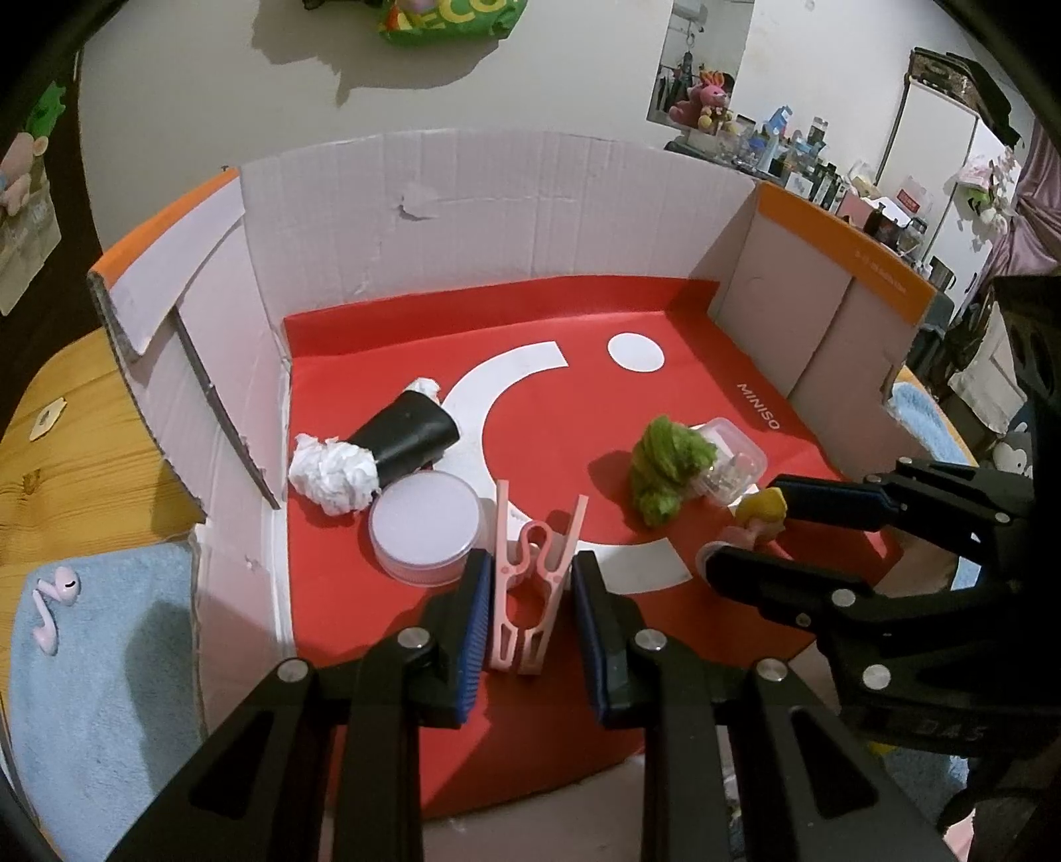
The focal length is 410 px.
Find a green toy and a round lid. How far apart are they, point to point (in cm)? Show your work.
Green toy: at (672, 453), depth ~ 13.5 cm
Round lid: at (425, 519), depth ~ 12.7 cm
Offset across the image ~ 8.6 cm
Depth offset = 13.5 - 12.7 = 0.8 cm
Total distance = sqrt(offset across the image**2 + depth offset**2) = sqrt(8.6**2 + 0.8**2) = 8.6 cm
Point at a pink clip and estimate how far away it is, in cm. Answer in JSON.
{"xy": [510, 573], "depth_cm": 11.6}
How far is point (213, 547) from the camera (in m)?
0.082
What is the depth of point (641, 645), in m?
0.076
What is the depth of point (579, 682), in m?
0.107
